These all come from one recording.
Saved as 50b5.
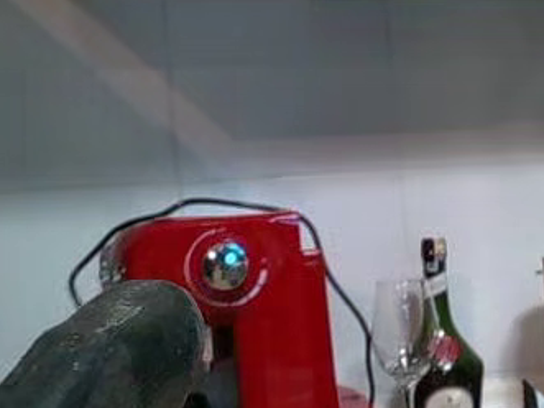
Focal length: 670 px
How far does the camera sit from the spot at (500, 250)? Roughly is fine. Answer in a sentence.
In camera coordinates, the spot at (500, 250) has a depth of 88 centimeters.
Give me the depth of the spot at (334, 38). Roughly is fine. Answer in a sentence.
Measured from the camera, the spot at (334, 38) is 89 centimeters away.
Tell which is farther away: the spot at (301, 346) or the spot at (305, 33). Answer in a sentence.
Between the spot at (305, 33) and the spot at (301, 346), the one that lies farther from the camera is the spot at (305, 33).
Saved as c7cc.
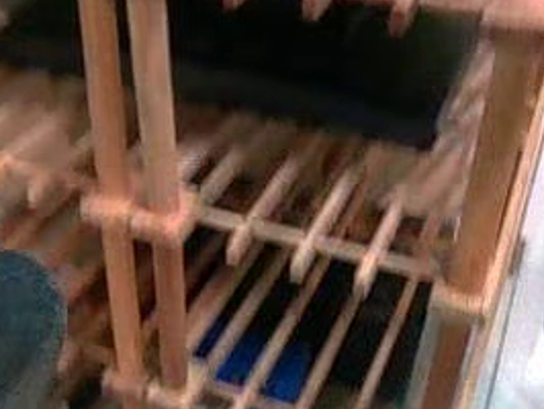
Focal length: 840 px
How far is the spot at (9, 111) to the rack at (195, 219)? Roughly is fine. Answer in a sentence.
A straight line from the spot at (9, 111) to the rack at (195, 219) would be 23 centimeters long.
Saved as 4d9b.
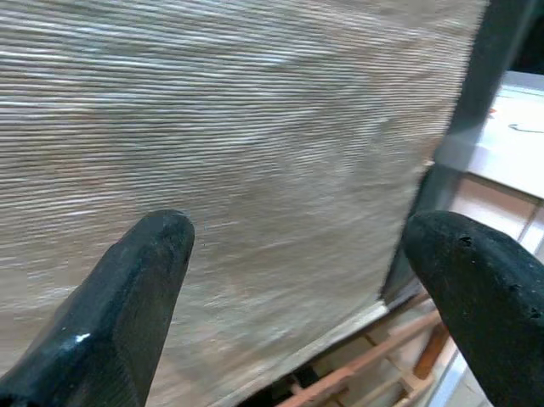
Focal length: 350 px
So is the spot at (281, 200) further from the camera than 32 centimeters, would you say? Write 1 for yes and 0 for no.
0
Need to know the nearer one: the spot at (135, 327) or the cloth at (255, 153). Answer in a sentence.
Weighing the spot at (135, 327) against the cloth at (255, 153) for camera distance, the nearer is the spot at (135, 327).
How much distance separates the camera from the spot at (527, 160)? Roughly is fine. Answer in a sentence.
The picture puts the spot at (527, 160) at a depth of 37 centimeters.
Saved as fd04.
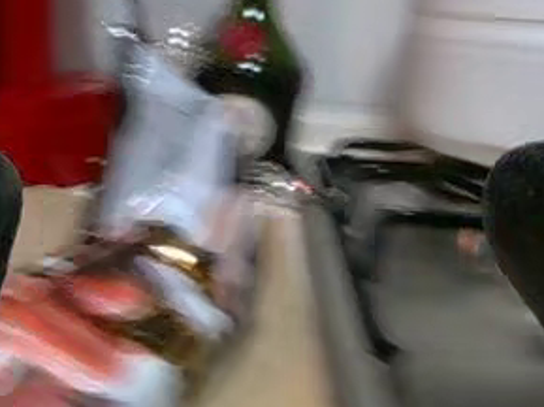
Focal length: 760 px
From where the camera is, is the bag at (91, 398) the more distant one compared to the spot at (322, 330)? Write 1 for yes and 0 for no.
0
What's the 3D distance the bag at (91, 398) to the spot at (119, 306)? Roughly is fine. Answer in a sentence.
The 3D distance between the bag at (91, 398) and the spot at (119, 306) comes to 4 centimeters.
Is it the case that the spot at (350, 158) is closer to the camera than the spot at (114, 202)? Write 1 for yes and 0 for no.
0
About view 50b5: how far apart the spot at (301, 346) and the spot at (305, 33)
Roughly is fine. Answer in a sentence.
Measured point to point, the spot at (301, 346) and the spot at (305, 33) are 43 centimeters apart.
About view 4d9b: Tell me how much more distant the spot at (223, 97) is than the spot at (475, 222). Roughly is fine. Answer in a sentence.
The distance from the camera to the spot at (223, 97) exceeds that to the spot at (475, 222) by 5 centimeters.
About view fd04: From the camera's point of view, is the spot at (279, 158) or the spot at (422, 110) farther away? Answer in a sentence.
Comparing how far the spot at (422, 110) and the spot at (279, 158) are from the camera, the farther is the spot at (279, 158).
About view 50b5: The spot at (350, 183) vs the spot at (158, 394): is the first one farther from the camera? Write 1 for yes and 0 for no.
1
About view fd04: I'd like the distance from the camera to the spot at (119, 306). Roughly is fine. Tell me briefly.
The scene depth at the spot at (119, 306) is 25 centimeters.
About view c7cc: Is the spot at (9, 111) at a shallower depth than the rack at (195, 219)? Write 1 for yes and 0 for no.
0
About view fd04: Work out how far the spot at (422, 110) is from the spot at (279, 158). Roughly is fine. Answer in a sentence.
The real-world distance between the spot at (422, 110) and the spot at (279, 158) is approximately 13 centimeters.
